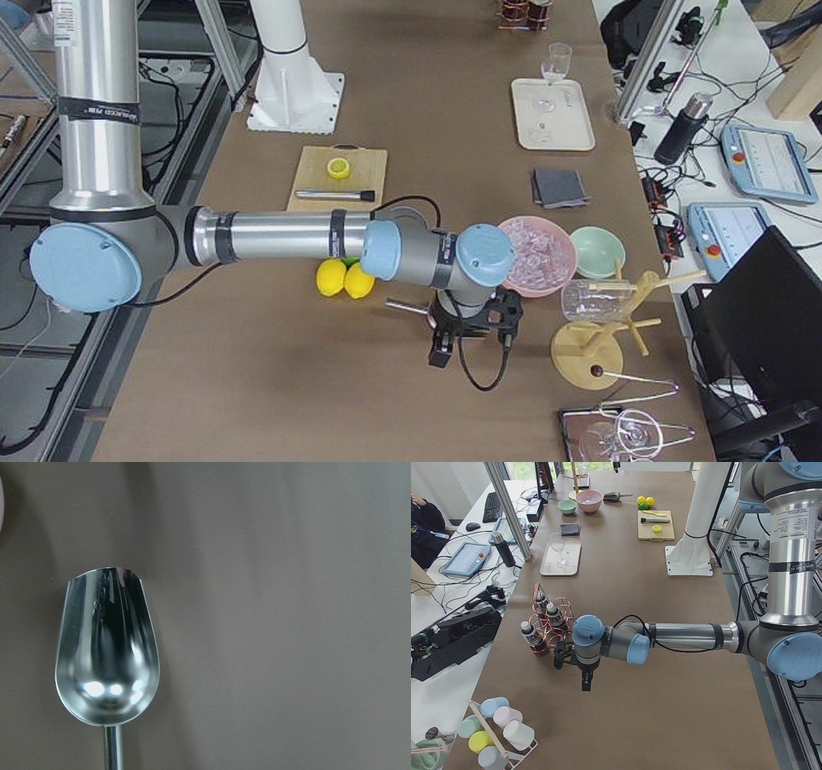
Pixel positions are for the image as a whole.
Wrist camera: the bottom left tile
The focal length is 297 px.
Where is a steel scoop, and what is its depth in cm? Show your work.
Location: (106, 649)
Opposite edges: (55, 668), (159, 668)
Size in pixels = 159 - 55 = 104 px
Real size ≈ 9.6 cm
Depth = focal length * real size / size in pixels = 297 * 9.6 / 104 = 27.4 cm
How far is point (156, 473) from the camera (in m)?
0.284
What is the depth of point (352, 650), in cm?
31.0
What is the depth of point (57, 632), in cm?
30.7
